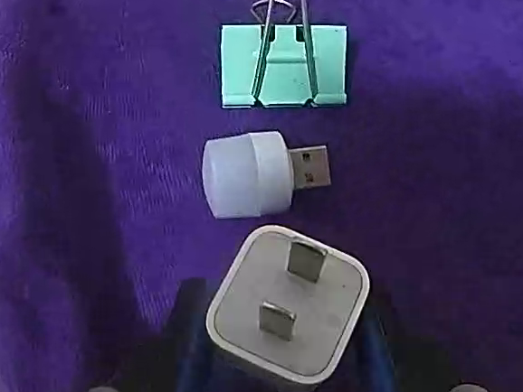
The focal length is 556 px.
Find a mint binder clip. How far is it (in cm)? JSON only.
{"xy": [284, 67], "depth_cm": 17.9}
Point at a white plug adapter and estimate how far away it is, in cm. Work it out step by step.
Position in the image: (290, 307)
Opposite edges: (255, 373), (320, 242)
Size in the image = √((320 - 255)² + (373 - 242)²) = 146 px
True size ≈ 2.8 cm
Depth = focal length × true size / size in the image = 556 × 2.8 / 146 = 10.7 cm
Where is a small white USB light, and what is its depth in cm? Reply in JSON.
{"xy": [257, 162], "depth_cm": 14.7}
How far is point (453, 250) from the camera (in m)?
0.16
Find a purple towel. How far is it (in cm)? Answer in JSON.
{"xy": [473, 176], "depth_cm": 17.7}
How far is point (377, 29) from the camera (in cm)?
21.0
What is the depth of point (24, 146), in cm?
13.7
